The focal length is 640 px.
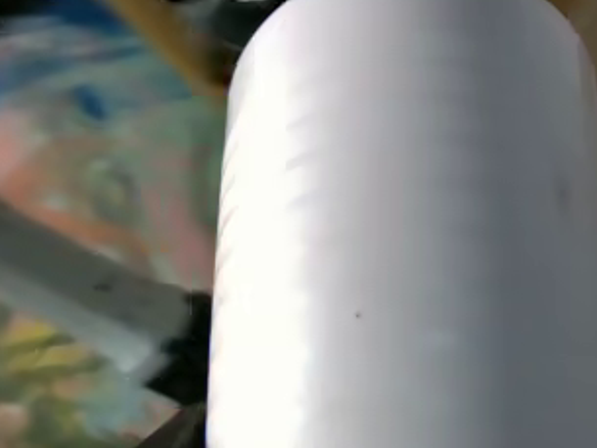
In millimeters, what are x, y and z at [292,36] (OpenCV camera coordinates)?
(-1, -29, 99)

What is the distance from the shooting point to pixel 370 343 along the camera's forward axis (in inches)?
2.97

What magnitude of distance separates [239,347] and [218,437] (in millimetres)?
12

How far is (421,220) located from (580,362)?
2.7cm

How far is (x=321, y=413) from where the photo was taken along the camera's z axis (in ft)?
0.244

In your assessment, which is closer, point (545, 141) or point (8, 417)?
point (545, 141)

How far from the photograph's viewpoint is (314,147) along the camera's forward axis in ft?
0.290

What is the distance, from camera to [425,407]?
0.232 feet

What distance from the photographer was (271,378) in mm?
80

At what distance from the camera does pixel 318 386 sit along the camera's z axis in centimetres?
7.6

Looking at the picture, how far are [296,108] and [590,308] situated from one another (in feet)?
0.163

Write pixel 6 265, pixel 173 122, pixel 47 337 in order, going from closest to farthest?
pixel 6 265 < pixel 173 122 < pixel 47 337

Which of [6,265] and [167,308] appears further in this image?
[167,308]

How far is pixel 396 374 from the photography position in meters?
0.073

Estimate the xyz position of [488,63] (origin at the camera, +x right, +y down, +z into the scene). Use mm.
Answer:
(27, -23, 87)

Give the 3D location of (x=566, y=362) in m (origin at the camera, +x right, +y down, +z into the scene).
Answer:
(0.033, 0.017, 0.074)

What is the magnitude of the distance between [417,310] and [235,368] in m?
0.026

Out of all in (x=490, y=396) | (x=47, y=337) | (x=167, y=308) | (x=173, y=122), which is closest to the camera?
(x=490, y=396)

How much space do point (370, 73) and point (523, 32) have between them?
0.025 metres

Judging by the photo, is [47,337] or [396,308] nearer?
[396,308]

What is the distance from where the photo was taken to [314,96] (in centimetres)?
9.2

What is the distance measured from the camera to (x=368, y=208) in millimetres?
81

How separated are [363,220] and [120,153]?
3.599ft
